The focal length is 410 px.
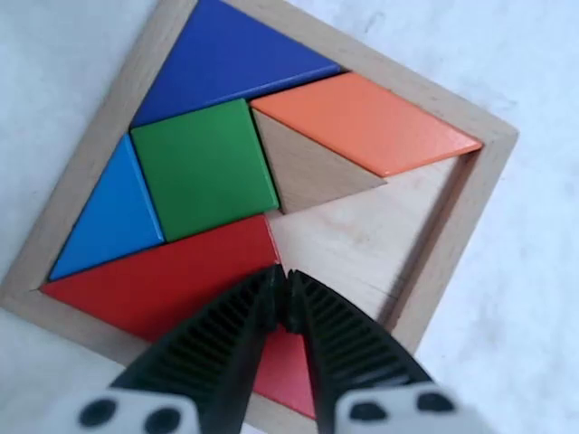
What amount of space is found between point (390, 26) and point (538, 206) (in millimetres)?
89

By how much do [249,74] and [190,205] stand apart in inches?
1.91

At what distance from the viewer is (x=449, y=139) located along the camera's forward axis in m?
0.145

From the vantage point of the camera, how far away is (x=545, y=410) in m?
0.155

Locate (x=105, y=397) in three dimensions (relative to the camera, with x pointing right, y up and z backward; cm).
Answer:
(-3.5, -3.3, -7.4)

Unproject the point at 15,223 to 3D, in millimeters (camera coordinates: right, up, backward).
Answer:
(-96, -2, -140)

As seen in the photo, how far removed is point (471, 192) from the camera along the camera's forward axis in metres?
0.144

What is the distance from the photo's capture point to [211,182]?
136 millimetres

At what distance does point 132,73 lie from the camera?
5.44 inches

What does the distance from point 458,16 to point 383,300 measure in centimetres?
11.2

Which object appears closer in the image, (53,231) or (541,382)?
(53,231)

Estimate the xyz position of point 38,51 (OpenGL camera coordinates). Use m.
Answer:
(-0.090, 0.058, -0.142)

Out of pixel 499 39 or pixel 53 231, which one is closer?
pixel 53 231

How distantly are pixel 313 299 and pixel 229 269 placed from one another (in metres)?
0.036

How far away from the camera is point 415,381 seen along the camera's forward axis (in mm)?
83

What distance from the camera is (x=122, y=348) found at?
0.134 m

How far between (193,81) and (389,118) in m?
0.068

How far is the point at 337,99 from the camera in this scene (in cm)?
14.1

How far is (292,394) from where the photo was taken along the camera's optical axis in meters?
0.139

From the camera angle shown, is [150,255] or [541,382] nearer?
[150,255]

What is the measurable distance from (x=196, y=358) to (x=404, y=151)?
0.096 meters
